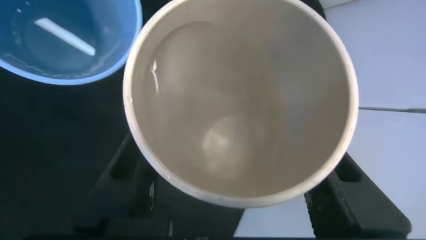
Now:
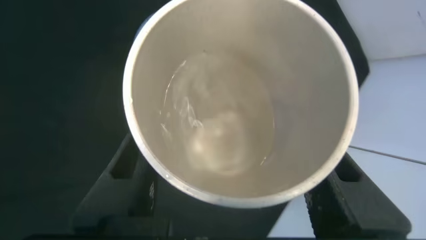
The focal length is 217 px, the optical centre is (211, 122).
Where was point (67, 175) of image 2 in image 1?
out of view
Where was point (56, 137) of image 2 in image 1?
out of view
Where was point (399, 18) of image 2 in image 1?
out of view
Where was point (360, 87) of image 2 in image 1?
hidden
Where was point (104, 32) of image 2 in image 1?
out of view
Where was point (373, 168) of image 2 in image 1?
hidden
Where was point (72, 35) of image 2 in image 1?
out of view
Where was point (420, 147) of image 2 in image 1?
[387, 88]
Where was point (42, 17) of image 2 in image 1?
out of view
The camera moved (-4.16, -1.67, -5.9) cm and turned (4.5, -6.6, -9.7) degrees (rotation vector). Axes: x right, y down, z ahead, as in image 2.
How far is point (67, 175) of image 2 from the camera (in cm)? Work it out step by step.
In image 1: out of view, so can't triangulate
Depth by eye ≈ 23.0 cm
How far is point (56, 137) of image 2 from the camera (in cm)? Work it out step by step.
In image 1: out of view, so can't triangulate
Depth by eye ≈ 22.1 cm
